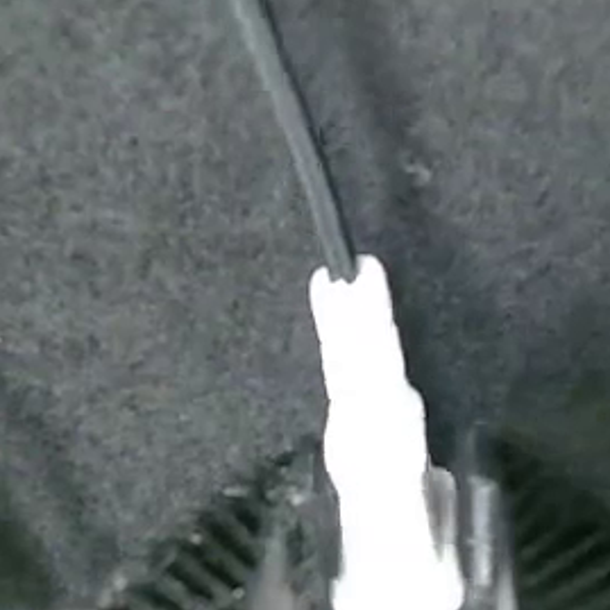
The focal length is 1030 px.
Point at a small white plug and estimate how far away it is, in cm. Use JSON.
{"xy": [400, 583], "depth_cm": 11.8}
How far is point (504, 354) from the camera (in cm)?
11.9
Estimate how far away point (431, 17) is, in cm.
10.2
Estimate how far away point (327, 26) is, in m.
0.103
